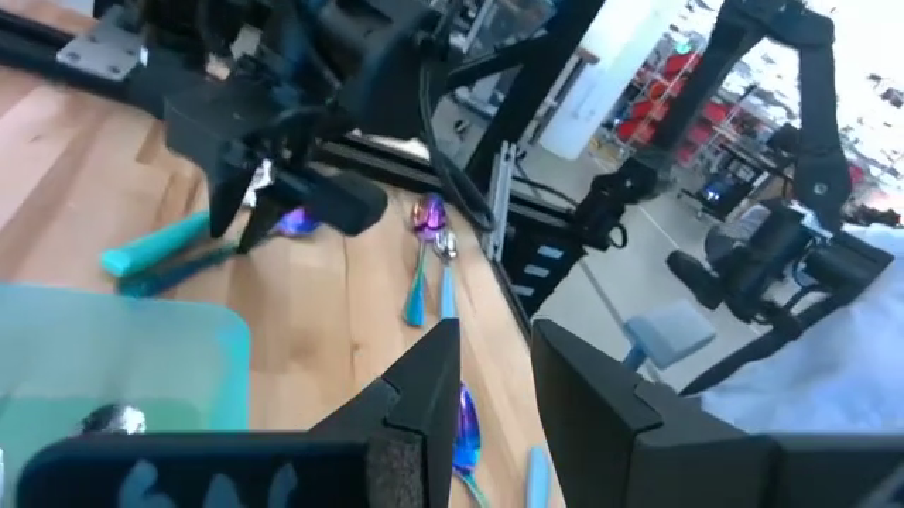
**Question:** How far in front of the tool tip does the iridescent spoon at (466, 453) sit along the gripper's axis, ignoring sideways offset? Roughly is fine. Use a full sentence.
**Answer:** Depth-wise, along the approach, the iridescent spoon at (466, 453) lies in front of the fingers by 15 centimeters.

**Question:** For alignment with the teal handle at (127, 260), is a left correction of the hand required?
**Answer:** Yes.

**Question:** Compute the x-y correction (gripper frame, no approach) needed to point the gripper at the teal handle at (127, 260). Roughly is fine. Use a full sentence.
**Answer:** To center the teal handle at (127, 260) on the tool axis, the gripper moves 22 centimeters to the left and 4 centimeters down.

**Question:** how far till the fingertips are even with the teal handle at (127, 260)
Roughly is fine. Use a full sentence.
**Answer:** Ignoring sideways offset, the teal handle at (127, 260) is ahead of the fingertips along the approach axis by 17 centimeters.

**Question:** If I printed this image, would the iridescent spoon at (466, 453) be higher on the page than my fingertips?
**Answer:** No.

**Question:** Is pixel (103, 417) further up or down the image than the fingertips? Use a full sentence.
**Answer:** In the image, pixel (103, 417) appears further down.

